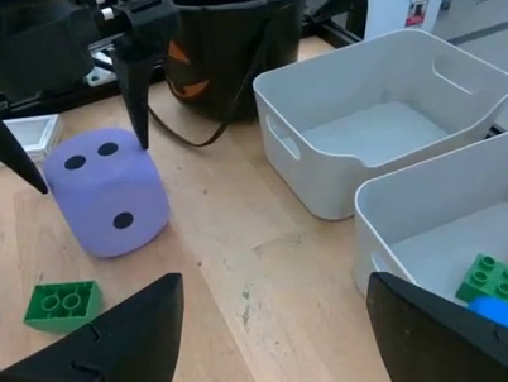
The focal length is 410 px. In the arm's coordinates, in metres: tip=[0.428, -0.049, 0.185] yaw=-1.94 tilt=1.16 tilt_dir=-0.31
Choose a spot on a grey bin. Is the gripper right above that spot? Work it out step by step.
Grey bin: at (384, 109)
Spot straight below the gripper: below the picture
Error right in the picture ≈ 0.136 m
Error up in the picture ≈ 0.346 m
Picture right, in the arm's axes = (cos(yaw), sin(yaw)) = (cos(-1.94), sin(-1.94)) = (-0.361, -0.933)
Picture up, in the arm's axes = (-sin(yaw), cos(yaw)) = (0.933, -0.361)
Move = error right × picture right + error up × picture up = 0.136 × (-0.361, -0.933) + 0.346 × (0.933, -0.361) = (0.274, -0.252) m
New position = tip + move = (0.428, -0.049) + (0.274, -0.252) = (0.702, -0.301) m
Length of the move = √(0.274² + (-0.252)²) = 0.372 m
Lined up (within 0.02 m)? 0.372 ≥ 0.02, so no
